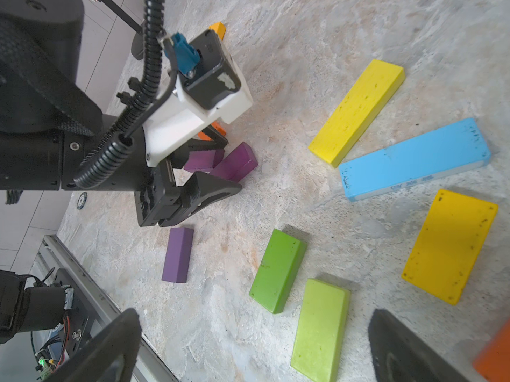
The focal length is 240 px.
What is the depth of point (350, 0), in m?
0.252
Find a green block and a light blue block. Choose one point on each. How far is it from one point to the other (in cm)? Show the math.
Green block: pixel (284, 253), depth: about 20.2 cm
Light blue block: pixel (450, 151), depth: about 15.4 cm
Difference in the image plane: about 12.7 cm
Depth difference = 20.2 - 15.4 = 4.8 cm
Distance = sqrt(difference in the image plane^2 + depth difference^2) = sqrt(12.7^2 + 4.8^2) = 13.6 cm
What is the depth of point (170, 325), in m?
0.277
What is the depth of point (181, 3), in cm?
52.9
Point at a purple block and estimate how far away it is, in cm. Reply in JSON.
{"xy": [177, 258], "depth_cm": 28.0}
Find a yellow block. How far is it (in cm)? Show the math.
Pixel: (373, 89)
Edges: (343, 99), (371, 121)
Span in pixels = sqrt((371 - 343)^2 + (121 - 99)^2) = 36 px
True span: about 3.0 cm
Depth = focal length * true span / span in pixels = 240 * 3.0 / 36 = 20.0 cm
